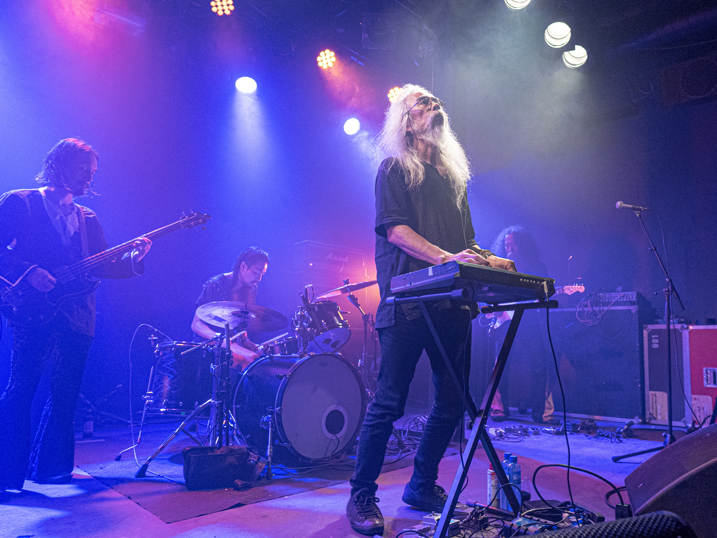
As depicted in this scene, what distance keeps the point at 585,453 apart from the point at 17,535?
379 cm

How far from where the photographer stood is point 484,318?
19.3ft

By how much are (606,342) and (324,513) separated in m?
4.39

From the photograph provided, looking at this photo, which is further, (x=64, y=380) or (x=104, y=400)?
(x=104, y=400)

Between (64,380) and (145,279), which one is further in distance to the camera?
(145,279)

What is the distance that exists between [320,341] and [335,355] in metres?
0.37

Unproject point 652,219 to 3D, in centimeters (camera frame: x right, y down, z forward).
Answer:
(406, -68, 624)

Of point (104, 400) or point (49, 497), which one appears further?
point (104, 400)

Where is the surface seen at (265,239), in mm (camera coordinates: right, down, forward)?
(-1371, -432, 6814)

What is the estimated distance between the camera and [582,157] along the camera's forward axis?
6.97 meters

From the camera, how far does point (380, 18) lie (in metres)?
5.98

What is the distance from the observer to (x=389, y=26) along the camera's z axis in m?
5.97

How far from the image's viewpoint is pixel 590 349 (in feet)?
18.1

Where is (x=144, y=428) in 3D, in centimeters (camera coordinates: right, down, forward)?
(-240, 178, 519)

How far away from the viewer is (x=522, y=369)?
5.83m

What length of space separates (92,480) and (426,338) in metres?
2.48

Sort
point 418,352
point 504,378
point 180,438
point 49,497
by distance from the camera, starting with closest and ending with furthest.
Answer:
point 418,352
point 49,497
point 180,438
point 504,378

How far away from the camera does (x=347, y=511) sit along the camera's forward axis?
7.11 ft

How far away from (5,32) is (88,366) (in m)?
3.63

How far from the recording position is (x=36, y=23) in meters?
5.01

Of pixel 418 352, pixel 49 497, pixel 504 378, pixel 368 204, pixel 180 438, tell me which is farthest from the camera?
pixel 368 204

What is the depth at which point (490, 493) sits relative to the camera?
231 centimetres

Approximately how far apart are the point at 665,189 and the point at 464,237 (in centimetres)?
530
